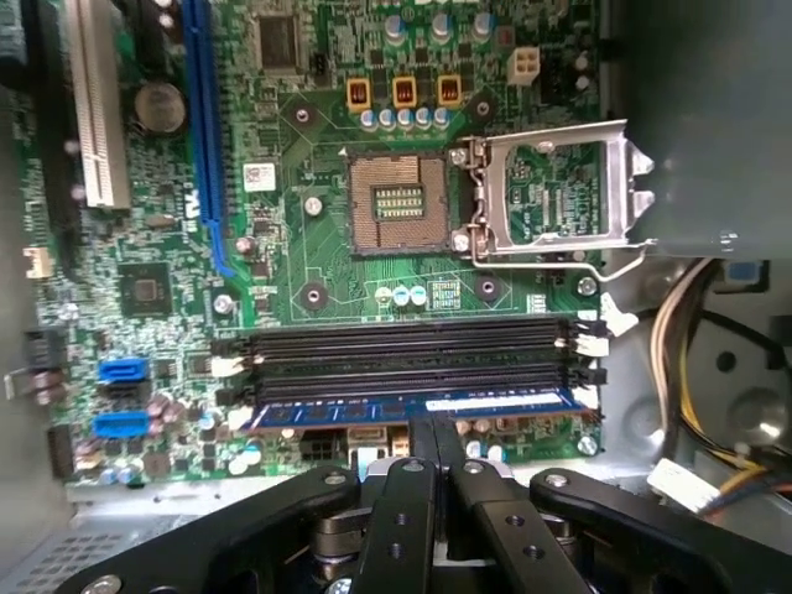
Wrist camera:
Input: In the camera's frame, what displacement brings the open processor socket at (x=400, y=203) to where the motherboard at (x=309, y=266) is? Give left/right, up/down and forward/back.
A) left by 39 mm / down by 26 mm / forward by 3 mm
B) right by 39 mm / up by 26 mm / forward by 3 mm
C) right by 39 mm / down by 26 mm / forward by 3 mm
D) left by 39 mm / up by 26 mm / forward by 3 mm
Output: A
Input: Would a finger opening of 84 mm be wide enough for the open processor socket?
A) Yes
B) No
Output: A
